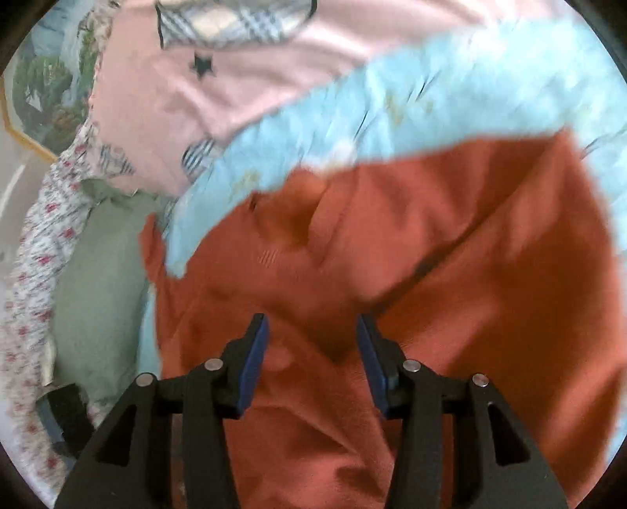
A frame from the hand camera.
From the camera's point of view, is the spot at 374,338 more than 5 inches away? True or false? False.
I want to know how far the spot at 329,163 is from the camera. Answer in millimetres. Roughly 220 millimetres.
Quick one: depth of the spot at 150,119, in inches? Maybe 11.4 inches.
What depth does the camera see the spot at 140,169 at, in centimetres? Somewhere near 41.9 centimetres.
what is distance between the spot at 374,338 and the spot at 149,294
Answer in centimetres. Roughly 57.8 centimetres in a straight line.
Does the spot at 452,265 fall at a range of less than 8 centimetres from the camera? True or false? False.
